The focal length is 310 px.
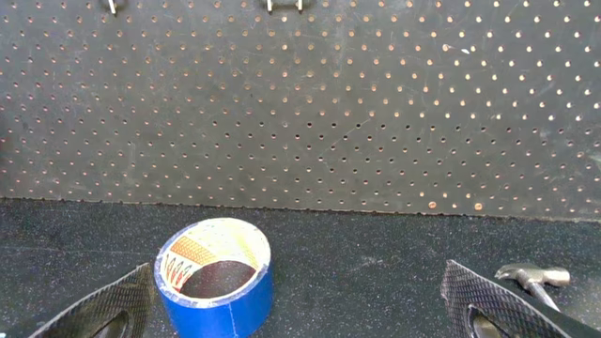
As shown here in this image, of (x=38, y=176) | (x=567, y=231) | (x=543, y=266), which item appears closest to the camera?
(x=543, y=266)

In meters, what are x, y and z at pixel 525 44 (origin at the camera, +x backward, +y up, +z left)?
(-0.285, 0.119, -0.211)

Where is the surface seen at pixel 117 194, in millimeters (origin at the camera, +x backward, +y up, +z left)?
(-382, -29, 226)

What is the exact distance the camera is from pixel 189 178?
0.366 metres

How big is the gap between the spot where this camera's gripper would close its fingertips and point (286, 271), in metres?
0.200

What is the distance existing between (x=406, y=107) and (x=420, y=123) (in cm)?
2.3

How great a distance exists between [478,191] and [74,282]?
1.375 ft

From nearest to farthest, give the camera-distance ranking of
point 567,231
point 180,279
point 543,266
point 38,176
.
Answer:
1. point 180,279
2. point 543,266
3. point 567,231
4. point 38,176

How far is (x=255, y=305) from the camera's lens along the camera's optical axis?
0.751 feet

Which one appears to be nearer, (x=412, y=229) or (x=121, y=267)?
(x=121, y=267)

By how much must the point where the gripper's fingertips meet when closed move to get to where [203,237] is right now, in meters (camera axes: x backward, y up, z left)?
(-0.175, -0.028, 0.086)

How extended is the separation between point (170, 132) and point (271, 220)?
0.151 m

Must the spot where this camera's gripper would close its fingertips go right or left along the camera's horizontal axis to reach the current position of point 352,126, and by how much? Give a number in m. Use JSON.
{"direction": "right", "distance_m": 0.057}

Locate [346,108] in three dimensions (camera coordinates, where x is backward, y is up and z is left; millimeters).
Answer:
(-319, 66, -50)

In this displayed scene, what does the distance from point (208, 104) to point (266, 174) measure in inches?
3.91

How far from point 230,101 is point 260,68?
0.159ft

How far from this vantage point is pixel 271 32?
297mm

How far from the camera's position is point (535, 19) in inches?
10.87

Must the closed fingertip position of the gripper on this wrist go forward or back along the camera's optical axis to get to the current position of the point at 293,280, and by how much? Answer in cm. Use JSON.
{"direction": "forward", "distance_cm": 18.0}

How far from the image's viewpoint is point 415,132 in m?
0.323

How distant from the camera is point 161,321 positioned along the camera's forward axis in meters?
0.247

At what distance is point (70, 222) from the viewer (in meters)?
0.352

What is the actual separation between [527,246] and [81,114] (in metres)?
0.503

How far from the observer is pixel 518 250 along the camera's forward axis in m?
0.310

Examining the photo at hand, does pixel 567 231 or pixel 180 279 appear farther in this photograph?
pixel 567 231

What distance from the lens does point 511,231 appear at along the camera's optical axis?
0.333 m

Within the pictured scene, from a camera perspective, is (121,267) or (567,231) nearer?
(121,267)
